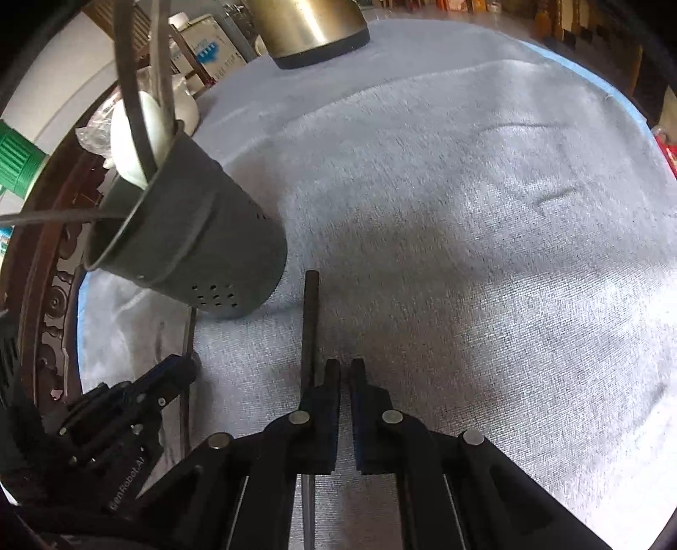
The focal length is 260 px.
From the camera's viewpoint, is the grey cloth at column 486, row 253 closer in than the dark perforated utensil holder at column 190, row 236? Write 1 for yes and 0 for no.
0
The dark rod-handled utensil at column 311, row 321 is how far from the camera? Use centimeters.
14.1 centimeters.
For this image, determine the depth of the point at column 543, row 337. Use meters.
0.102 meters.
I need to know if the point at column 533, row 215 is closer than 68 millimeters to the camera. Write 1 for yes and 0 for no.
0
